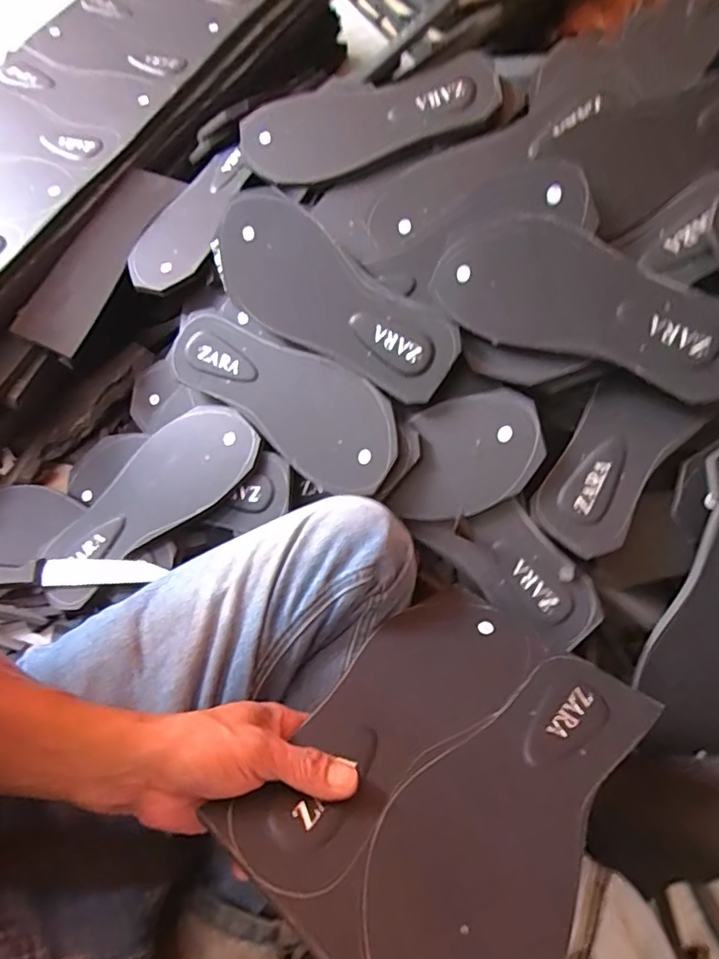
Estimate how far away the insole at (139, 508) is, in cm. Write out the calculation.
Edge pixels: (49, 594), (259, 435)
Real span ≈ 25.8 cm
Span in pixels = sqrt((259 - 49)^2 + (594 - 435)^2) = 263 px
Focal length ≈ 530 px
Distance = focal length * real span / span in pixels = 530 * 25.8 / 263 = 52.0 cm
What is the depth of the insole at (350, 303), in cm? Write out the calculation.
Edge pixels: (222, 221), (440, 386)
Real span ≈ 24.8 cm
Span in pixels = sqrt((440 - 222)^2 + (386 - 221)^2) = 273 px
Distance = focal length * real span / span in pixels = 530 * 24.8 / 273 = 48.1 cm
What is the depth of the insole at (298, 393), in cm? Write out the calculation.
Edge pixels: (184, 321), (390, 469)
Real span ≈ 24.1 cm
Span in pixels = sqrt((390 - 184)^2 + (469 - 321)^2) = 254 px
Distance = focal length * real span / span in pixels = 530 * 24.1 / 254 = 50.3 cm
